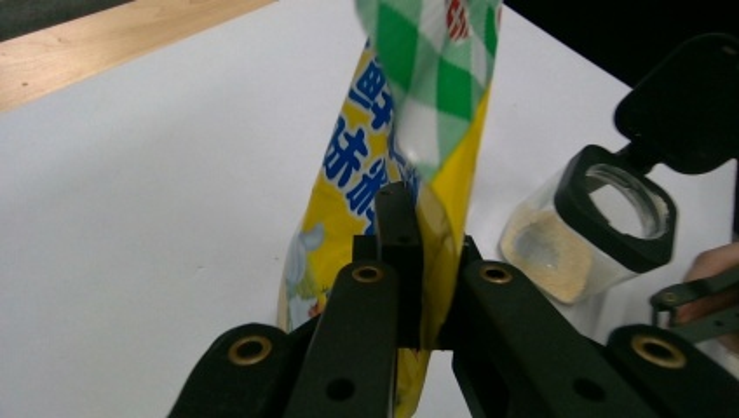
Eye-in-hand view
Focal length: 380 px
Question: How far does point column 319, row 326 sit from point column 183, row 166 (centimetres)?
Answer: 22.9 centimetres

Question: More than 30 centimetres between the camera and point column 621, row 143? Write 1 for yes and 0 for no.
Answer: 1

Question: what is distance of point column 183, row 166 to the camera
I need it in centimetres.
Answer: 25.3 centimetres

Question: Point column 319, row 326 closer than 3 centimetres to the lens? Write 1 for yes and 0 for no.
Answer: 0

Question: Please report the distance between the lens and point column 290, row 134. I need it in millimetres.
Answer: 293 millimetres

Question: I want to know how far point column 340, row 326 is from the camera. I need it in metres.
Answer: 0.061 metres

